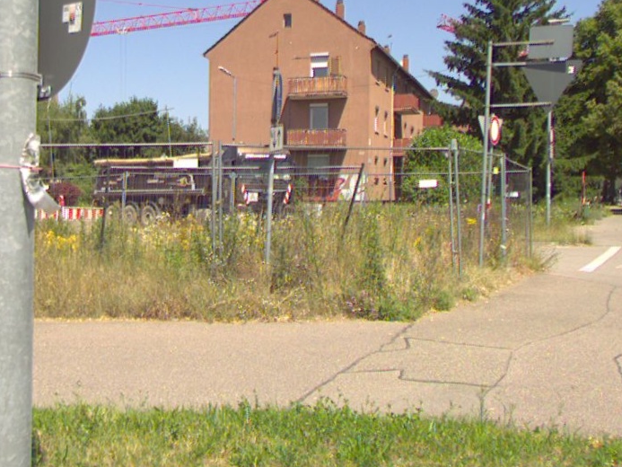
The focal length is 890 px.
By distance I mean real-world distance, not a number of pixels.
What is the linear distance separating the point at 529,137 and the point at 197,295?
159 ft

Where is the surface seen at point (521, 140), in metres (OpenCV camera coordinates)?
(12.00, -5.33, 57.04)

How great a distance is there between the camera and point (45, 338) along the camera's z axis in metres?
8.34

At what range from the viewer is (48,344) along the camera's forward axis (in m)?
8.07

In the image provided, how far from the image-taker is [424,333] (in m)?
9.69

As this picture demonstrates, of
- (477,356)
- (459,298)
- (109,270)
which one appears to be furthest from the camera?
(459,298)

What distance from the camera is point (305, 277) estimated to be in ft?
35.3

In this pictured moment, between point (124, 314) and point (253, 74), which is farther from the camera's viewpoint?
point (253, 74)

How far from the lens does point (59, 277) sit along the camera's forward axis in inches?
384

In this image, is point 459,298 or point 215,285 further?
point 459,298

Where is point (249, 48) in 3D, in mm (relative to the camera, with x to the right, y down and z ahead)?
(-3609, -10281, 52006)

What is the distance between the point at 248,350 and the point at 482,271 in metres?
6.25

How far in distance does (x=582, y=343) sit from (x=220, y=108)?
4438 cm

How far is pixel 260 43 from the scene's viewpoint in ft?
170

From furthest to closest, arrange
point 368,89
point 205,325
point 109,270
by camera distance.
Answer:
point 368,89, point 109,270, point 205,325

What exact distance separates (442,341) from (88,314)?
368cm

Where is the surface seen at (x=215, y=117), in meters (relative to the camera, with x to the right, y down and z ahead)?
(-5.64, -6.62, 52.64)

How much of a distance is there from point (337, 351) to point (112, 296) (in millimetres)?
2744

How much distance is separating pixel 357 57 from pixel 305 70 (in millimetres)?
2912

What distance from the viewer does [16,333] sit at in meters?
8.47

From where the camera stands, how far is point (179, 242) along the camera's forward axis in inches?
484

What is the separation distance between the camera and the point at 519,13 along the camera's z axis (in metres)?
59.1

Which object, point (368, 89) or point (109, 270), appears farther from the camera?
point (368, 89)
